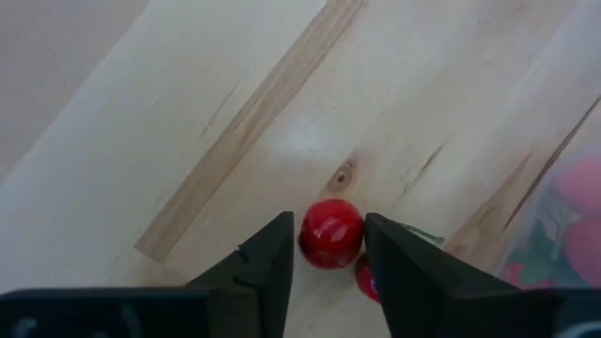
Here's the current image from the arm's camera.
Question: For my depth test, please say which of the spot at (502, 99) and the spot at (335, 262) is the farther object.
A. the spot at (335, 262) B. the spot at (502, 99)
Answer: B.

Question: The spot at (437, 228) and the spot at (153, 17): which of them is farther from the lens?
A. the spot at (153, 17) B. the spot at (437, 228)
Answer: B.

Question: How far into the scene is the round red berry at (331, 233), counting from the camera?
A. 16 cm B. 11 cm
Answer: B.

